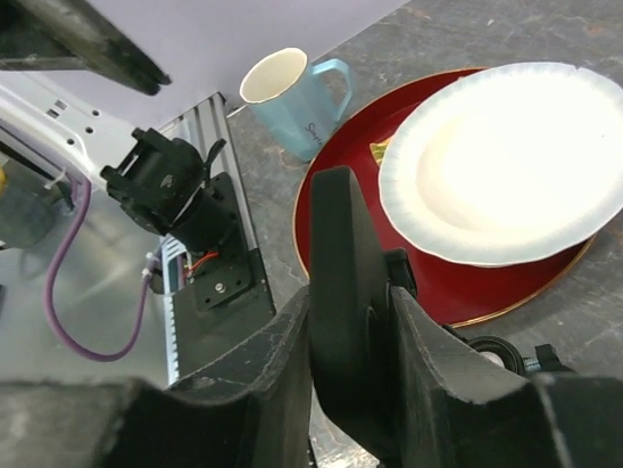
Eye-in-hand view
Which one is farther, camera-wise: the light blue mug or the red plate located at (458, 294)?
the light blue mug
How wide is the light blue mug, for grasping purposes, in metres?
0.110 meters
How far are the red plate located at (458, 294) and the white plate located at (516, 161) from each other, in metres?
0.129 meters
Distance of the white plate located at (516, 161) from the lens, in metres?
0.390 meters
